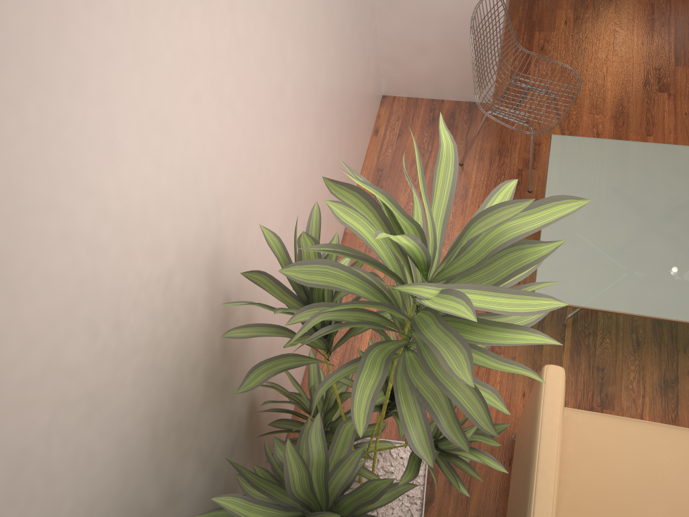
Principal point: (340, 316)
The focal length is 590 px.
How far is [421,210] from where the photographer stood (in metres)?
1.36

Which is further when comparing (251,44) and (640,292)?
(640,292)

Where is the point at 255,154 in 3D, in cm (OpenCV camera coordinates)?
(-29, -55, 202)

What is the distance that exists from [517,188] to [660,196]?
0.92 m

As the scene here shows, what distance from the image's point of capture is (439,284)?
117 centimetres

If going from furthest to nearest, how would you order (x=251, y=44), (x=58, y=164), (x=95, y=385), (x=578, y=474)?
(x=578, y=474) > (x=251, y=44) > (x=95, y=385) > (x=58, y=164)

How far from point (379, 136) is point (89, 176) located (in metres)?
2.80

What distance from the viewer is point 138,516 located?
1.63 meters

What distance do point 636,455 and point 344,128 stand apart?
2.06 m

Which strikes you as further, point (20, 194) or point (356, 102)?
point (356, 102)

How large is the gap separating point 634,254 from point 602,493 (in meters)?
1.01

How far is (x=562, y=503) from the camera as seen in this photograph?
7.42 ft

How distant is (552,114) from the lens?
3682 millimetres

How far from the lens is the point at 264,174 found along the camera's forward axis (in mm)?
2129

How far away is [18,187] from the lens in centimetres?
104

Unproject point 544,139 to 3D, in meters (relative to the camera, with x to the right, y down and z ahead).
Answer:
(1.24, -1.07, 3.60)

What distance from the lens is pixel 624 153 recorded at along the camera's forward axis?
2.79 meters

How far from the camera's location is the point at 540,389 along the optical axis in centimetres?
209

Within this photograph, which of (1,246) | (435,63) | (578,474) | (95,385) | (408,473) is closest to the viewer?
(1,246)

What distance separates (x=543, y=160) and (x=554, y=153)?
2.40 ft

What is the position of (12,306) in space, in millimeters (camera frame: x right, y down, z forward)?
(-587, -17, 1065)

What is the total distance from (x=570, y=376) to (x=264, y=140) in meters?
1.85
